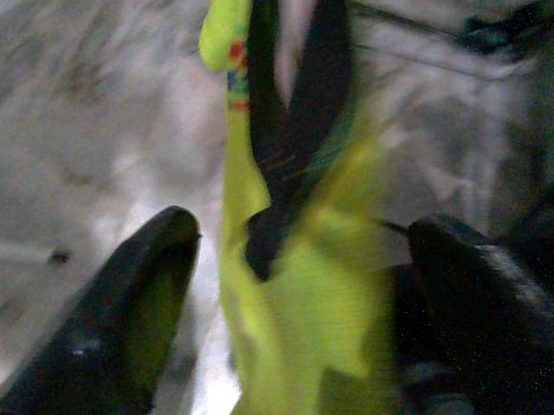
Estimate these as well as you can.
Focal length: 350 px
Q1. The point at (x=16, y=79) — depth? A rough figure will do. Write numbers in words.
A1. ninety-two centimetres

Q2. Tell me the distance from the viewpoint to the point at (x=205, y=149). A rough figure will do. Write numbers in words.
A2. eighty-nine centimetres

Q3. Quick one: depth of the point at (x=484, y=118)? A rough figure will do. Write numbers in words.
A3. ninety-six centimetres

Q4. I wonder if the point at (x=392, y=88) is further away from the camera than the point at (x=172, y=195).
A4. yes

Q5. So how far away from us is the point at (x=144, y=92) in this picture? A rough figure will do. Write numbers in words.
A5. ninety-four centimetres

Q6. So how far away from us is the point at (x=488, y=86) in this picture? A rough figure will do. Write numbers in words.
A6. one hundred one centimetres

Q7. Straight-line distance, the point at (x=16, y=79) to the point at (x=172, y=195)? A rough figure will do. Write numbers in words.
A7. fifty-four centimetres

